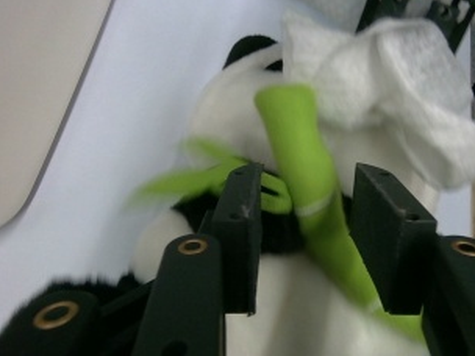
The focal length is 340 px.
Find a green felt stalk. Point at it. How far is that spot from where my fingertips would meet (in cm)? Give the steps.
Where the fingertips would meet: pixel (307, 191), depth ≈ 11.4 cm
Green felt stalk: pixel (286, 103), depth ≈ 8.7 cm
Forward = object depth - fingertip depth = 8.7 - 11.4 = -2.7 cm
Right of the fingertips ≈ -0.7 cm
Down from the fingertips ≈ -2.4 cm
Straight-line distance = √(forward² + right² + down²) = √((-2.7)² + (-0.7)² + (-2.4)²) = 3.7 cm
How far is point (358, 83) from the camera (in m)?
0.108
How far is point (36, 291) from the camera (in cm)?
20.5
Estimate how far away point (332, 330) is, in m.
0.111
